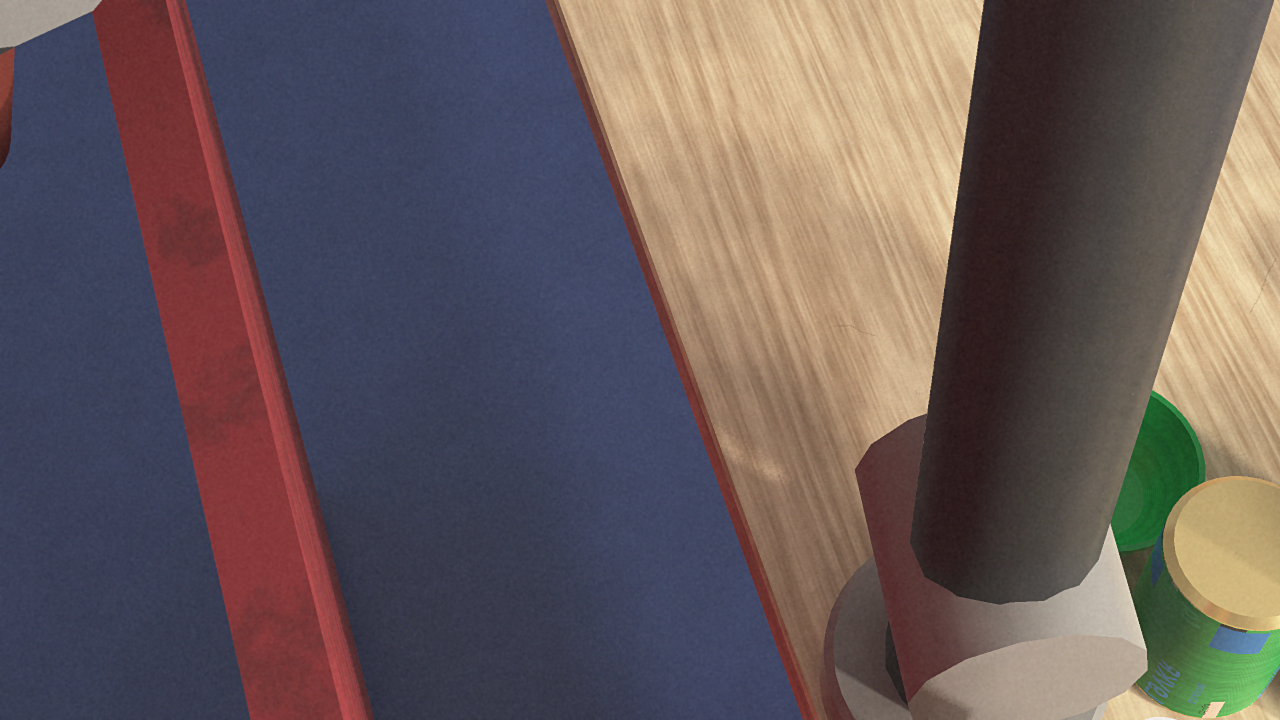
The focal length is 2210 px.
Prompt: Depth to the can at (1213, 599), please. Answer in cm. Tell me briefly.
Response: 94.5 cm, roughly.

Prompt: Along the viewing direction, how far away is point (1163, 566) (cm)? Tell me briefly.
Response: That's 96.2 cm.

Prompt: Is the distance from the camera to point (997, 302) greater than the distance to point (963, 686)? Write 1 for yes and 0 for no.
Response: 0

Prompt: Tell me: point (1197, 496) or point (320, 687), which is nearer the camera? Tell me briefly.
Response: Closer: point (320, 687)

Prompt: Distance of point (1179, 681) relative to the can at (1213, 599) (cm)? Tell me briefly.
Response: Around 7.4 cm.

